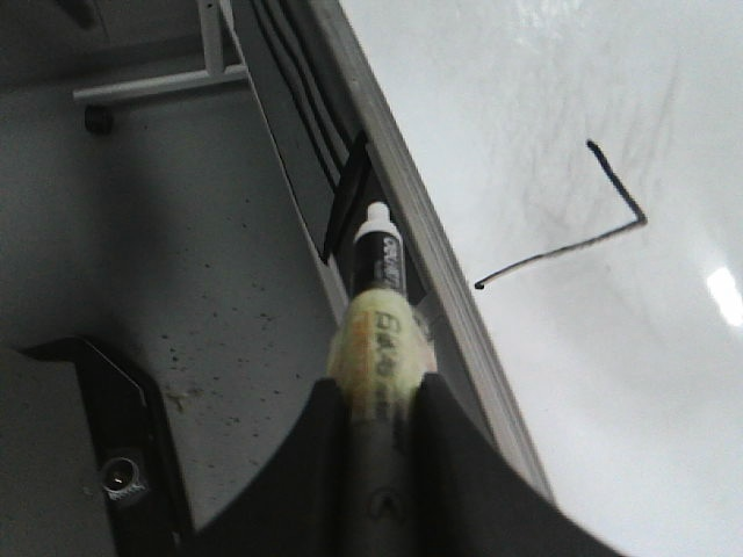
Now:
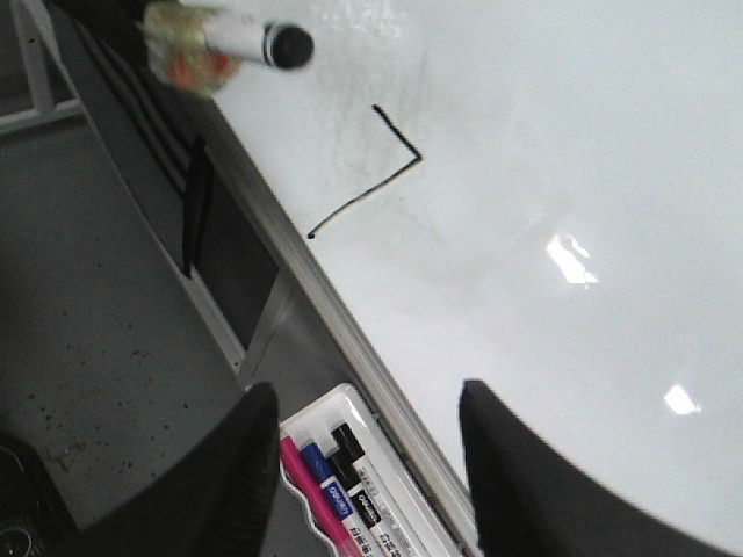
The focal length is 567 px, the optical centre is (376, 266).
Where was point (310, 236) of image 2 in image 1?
[478, 286]
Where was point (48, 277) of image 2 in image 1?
[195, 228]
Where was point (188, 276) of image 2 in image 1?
[325, 263]
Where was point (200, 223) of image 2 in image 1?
[345, 215]
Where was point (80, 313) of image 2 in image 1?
[218, 267]
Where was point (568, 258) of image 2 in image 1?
out of view
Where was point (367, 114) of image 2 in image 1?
[578, 151]
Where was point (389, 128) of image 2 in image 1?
[606, 174]
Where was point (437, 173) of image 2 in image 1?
[664, 246]
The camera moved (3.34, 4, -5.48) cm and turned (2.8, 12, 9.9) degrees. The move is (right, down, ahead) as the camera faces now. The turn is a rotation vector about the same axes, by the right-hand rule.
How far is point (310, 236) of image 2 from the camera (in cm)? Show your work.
Same point in image 1: (478, 286)
Lens distortion: small
Corrected for the turn = (478, 286) rotated by (-2.8, -12, -9.9) degrees = (363, 306)
Disparity in y = 306 - 236 = 70 px
Pixels from centre = 306 - 266 = 40 px
Depth = (focal length * move down - pixels from centre * move ahead) / disparity = (567 * 4 - 40 * (-5.48)) / 70 = (2268 - (-219.2)) / 70 = 2487.2 / 70 = 35.5 cm
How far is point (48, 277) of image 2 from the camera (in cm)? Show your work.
Same point in image 1: (195, 228)
Lens distortion: small
Corrected for the turn = (195, 228) rotated by (-2.8, -12, -9.9) degrees = (51, 299)
Disparity in y = 299 - 277 = 22 px
Pixels from centre = 299 - 266 = 33 px
Depth = (focal length * move down - pixels from centre * move ahead) / disparity = (567 * 4 - 33 * (-5.48)) / 22 = (2268 - (-180.84)) / 22 = 2448.84 / 22 = 111.3 cm
